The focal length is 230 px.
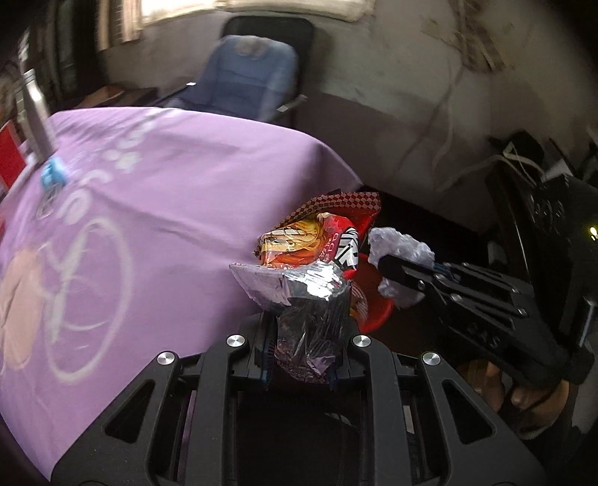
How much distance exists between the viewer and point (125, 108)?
0.283 m

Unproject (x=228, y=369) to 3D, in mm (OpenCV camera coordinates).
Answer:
(-24, 42, 64)

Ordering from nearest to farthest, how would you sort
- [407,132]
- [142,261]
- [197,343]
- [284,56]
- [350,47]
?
[197,343], [142,261], [284,56], [350,47], [407,132]

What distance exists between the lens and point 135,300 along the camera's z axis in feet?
0.445

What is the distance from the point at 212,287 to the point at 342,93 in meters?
0.951

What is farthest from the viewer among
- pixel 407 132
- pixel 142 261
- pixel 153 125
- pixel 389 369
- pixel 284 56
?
pixel 407 132

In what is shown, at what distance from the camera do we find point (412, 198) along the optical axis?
1.118m

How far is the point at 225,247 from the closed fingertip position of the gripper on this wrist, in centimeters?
7.0

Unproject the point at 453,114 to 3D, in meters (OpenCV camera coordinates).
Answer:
(0.622, -0.509, 0.681)

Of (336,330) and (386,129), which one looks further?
(386,129)

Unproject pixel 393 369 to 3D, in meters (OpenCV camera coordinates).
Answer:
(0.031, 0.042, 0.062)

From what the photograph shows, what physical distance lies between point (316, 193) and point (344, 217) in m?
0.120

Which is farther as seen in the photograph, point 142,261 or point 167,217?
point 167,217

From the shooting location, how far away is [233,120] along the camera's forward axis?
259mm

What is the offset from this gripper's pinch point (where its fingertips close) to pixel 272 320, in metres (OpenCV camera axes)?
(-0.012, -0.001, -0.038)

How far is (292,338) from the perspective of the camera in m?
0.082

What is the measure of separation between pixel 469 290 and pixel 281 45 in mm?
765

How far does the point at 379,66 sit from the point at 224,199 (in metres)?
0.870

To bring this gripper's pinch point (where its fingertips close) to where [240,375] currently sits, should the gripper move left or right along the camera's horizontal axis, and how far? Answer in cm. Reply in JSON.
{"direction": "left", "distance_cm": 2.0}

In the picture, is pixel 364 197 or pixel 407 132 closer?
pixel 364 197

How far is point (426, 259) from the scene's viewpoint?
14.5cm

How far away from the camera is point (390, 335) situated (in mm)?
876

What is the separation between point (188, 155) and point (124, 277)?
0.146 meters

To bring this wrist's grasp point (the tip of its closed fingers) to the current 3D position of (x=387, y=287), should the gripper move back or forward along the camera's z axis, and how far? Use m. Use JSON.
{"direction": "forward", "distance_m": 0.027}

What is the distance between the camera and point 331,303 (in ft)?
0.240

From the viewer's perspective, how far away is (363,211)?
0.429ft

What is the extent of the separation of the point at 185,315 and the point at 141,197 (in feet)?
0.440
